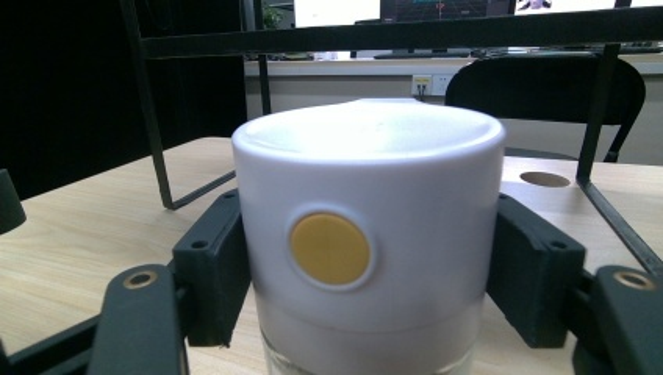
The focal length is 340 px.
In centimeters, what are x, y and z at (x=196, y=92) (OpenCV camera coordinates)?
(-58.1, -40.9, 146.8)

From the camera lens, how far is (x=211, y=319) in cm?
7.2

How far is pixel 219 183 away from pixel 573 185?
1.366 ft

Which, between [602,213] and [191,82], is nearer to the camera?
[602,213]

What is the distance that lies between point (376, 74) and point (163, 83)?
896 millimetres

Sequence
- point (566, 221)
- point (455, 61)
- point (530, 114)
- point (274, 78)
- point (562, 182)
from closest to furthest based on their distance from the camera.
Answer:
point (566, 221) → point (562, 182) → point (530, 114) → point (455, 61) → point (274, 78)

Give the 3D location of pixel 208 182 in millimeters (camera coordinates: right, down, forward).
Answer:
(-152, -7, 425)

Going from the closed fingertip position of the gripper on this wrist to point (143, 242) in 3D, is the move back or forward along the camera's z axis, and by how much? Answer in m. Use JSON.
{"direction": "forward", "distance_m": 0.168}

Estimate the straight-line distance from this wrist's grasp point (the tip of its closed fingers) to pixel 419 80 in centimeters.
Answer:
144.3

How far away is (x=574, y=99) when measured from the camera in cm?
80.5

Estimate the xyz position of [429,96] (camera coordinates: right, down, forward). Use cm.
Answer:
(41.8, -38.8, 144.3)

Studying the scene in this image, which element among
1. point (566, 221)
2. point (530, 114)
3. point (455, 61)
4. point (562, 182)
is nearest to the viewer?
point (566, 221)

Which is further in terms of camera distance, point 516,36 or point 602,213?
point 602,213

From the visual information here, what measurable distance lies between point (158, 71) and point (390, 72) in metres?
0.97

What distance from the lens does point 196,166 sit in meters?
0.49

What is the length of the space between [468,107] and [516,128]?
0.53 meters

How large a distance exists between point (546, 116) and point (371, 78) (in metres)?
0.80

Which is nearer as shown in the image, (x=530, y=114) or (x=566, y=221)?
(x=566, y=221)

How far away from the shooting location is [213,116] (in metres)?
1.48

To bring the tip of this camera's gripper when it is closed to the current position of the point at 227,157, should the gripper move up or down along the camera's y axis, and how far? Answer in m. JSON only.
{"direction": "up", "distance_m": 0.054}

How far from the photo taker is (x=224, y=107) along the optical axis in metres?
1.46

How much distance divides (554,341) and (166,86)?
157.8 centimetres

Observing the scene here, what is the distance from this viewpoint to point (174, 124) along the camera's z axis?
144.0cm

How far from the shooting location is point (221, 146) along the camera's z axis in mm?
604

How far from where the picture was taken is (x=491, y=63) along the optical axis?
32.55 inches

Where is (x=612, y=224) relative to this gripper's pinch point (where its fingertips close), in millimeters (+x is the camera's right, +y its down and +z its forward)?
(240, 26, 187)

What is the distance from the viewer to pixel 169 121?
1442mm
